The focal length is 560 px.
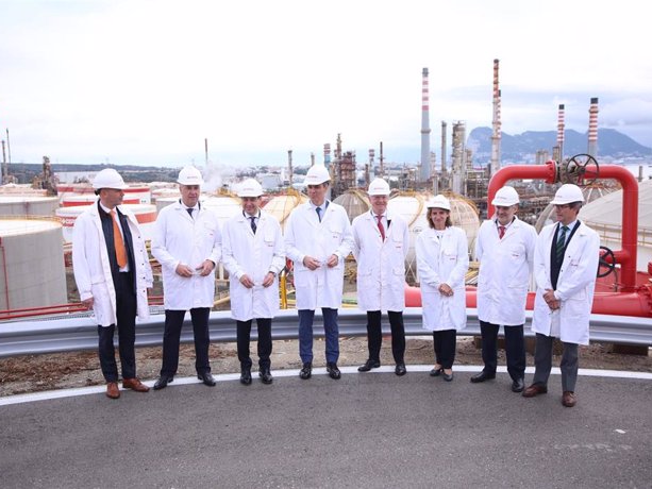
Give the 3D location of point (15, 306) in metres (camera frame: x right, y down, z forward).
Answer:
(-10.03, 2.01, 18.03)

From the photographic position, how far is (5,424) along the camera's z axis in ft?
12.9

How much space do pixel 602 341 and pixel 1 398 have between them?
5092mm

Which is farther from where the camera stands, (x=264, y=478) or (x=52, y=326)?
(x=52, y=326)

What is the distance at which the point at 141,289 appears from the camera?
4773 millimetres

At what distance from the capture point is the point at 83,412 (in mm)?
4120

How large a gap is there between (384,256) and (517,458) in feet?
7.41

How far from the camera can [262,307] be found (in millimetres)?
4924

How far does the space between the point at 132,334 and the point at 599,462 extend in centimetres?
361

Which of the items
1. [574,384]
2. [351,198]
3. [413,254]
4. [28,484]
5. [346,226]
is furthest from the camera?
[351,198]

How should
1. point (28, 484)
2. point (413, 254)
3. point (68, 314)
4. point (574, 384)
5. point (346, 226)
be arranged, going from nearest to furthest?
point (28, 484)
point (574, 384)
point (346, 226)
point (68, 314)
point (413, 254)

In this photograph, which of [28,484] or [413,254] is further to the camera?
[413,254]

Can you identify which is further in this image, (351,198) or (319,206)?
(351,198)

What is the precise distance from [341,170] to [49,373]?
49.2 meters

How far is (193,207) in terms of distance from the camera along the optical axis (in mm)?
5032

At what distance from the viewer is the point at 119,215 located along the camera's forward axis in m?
4.81

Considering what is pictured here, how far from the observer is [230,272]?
503 cm

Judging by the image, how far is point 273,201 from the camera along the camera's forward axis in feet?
102

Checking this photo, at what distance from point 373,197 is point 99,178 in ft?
8.00

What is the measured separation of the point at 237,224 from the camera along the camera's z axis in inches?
199

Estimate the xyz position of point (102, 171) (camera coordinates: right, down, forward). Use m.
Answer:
(-1.83, -0.60, 4.56)

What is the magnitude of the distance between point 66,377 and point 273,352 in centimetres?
195

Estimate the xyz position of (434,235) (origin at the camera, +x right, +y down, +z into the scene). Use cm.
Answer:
(101, -8, 519)
